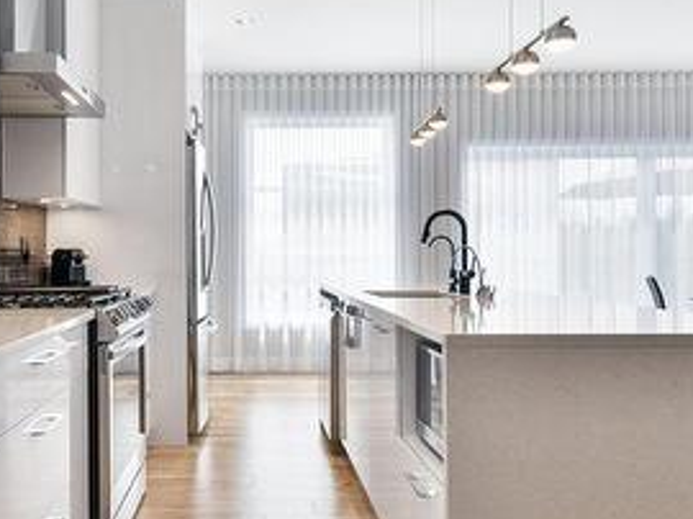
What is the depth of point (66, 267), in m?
4.12
